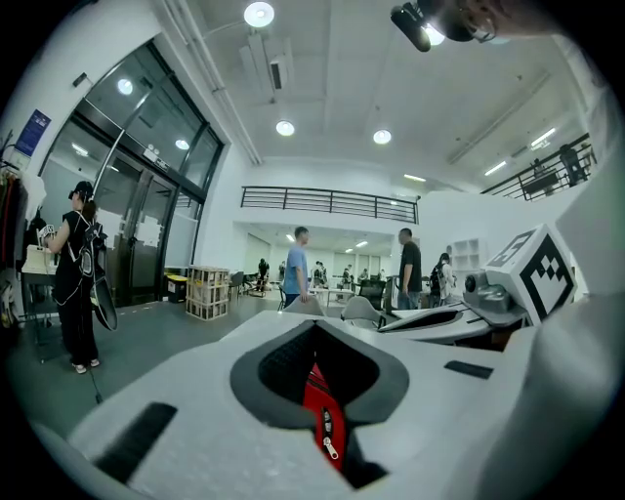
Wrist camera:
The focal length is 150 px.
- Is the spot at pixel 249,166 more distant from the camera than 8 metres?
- nope
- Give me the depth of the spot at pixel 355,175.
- 4.61 metres
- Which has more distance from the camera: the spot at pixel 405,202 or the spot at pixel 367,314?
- the spot at pixel 405,202
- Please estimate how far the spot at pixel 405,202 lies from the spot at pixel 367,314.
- 4.65 metres
